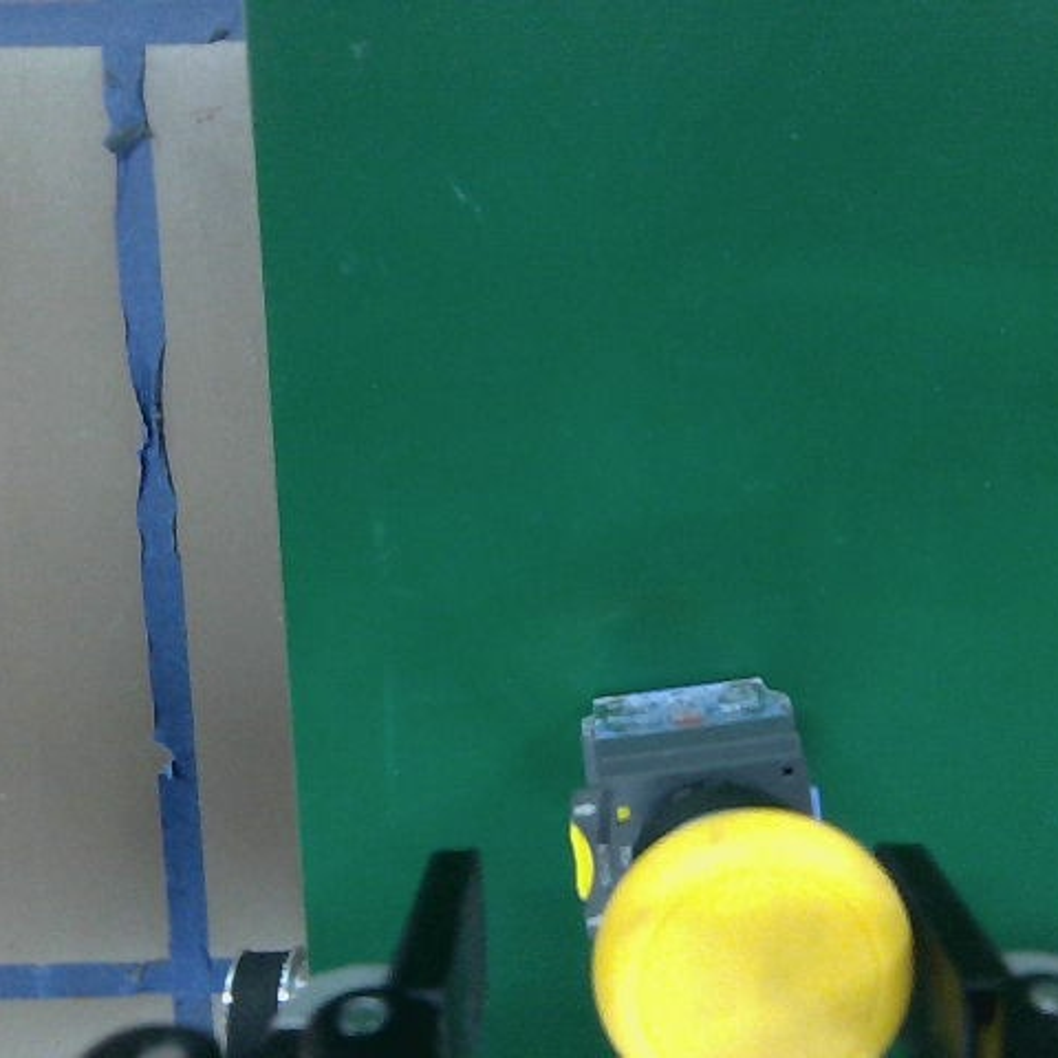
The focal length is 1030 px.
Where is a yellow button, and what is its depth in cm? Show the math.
Pixel: (754, 937)
Opposite edges: (598, 933), (909, 933)
Apparent size = 909 - 598 = 311 px
Physical size ~ 4.1 cm
Depth = focal length * physical size / apparent size = 1030 * 4.1 / 311 = 13.6 cm
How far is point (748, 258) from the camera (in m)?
0.182
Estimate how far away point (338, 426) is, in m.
0.180
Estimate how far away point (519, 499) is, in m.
0.185
